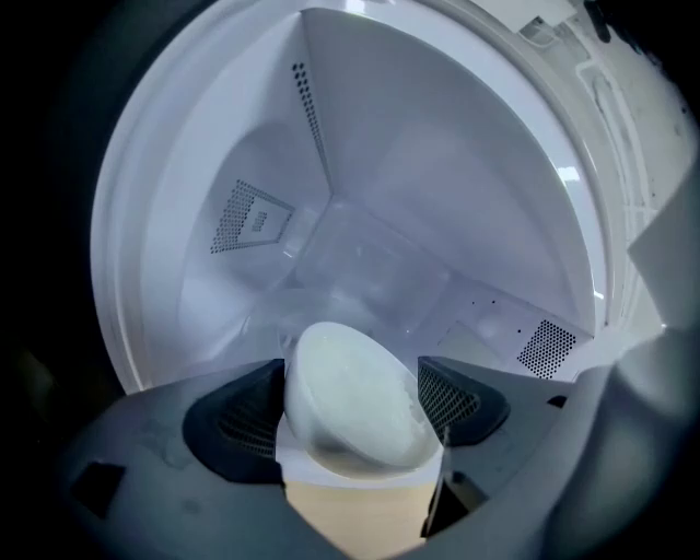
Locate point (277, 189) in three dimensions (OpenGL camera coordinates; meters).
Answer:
(-0.067, 0.080, -0.130)

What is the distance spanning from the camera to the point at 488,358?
0.167 m

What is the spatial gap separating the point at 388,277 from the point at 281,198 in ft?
0.743

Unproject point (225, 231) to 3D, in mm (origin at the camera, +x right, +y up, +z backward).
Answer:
(-91, 34, -100)

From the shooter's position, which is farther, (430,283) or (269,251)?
(430,283)

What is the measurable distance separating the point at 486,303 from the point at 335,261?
0.257 meters

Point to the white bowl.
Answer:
(356, 399)

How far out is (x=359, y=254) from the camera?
0.292 meters

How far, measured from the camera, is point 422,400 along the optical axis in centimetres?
7.4

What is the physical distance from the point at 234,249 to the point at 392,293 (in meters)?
0.270

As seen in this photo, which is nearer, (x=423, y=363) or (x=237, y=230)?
(x=423, y=363)

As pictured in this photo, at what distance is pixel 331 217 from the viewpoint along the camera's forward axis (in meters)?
0.269

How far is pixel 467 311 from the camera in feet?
0.782

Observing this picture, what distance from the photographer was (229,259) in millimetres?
117

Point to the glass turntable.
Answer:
(360, 263)

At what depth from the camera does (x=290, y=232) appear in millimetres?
212

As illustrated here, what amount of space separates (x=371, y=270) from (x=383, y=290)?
0.047 metres

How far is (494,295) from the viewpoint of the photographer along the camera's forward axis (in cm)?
20.1

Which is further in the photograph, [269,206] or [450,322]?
[450,322]
